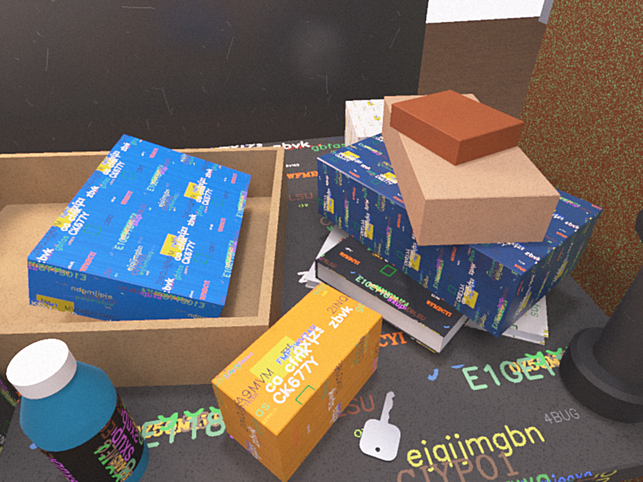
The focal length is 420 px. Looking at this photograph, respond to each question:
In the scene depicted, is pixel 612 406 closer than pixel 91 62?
Yes

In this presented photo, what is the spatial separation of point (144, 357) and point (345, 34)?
2.142 ft

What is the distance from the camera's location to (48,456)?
25.4 cm

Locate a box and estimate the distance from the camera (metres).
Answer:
(468, 192), 0.311 metres

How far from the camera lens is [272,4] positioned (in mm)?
709

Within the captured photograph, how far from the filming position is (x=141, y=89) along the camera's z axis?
756mm

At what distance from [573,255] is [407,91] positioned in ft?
1.84

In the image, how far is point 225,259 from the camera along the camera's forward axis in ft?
1.33

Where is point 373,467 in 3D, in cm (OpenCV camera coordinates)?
(3.8, 16.6, 30.9)

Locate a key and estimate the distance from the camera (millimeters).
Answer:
(381, 435), 324 millimeters

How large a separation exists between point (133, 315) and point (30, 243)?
0.25 meters

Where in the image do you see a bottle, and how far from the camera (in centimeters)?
(76, 416), 24.1 centimeters

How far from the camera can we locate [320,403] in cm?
29.5

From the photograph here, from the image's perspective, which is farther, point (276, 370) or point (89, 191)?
point (89, 191)

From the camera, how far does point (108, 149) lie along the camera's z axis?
2.664ft

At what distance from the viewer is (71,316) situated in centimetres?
42.4

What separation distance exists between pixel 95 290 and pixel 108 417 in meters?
0.12

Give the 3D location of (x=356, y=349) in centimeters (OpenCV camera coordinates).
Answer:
(2.6, 8.0, 31.2)

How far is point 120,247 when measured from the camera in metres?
0.37

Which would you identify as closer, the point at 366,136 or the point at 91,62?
the point at 366,136
